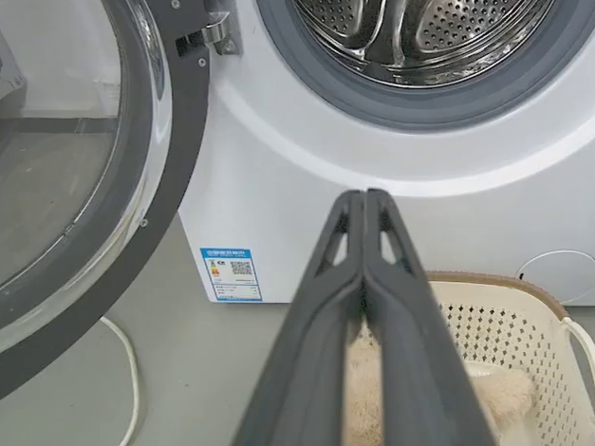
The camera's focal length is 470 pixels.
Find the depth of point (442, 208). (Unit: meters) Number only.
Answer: 0.541
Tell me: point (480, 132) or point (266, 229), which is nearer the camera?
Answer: point (480, 132)
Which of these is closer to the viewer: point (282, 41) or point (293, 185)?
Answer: point (282, 41)
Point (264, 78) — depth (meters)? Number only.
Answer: 0.495
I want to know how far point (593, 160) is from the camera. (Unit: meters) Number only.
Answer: 0.464
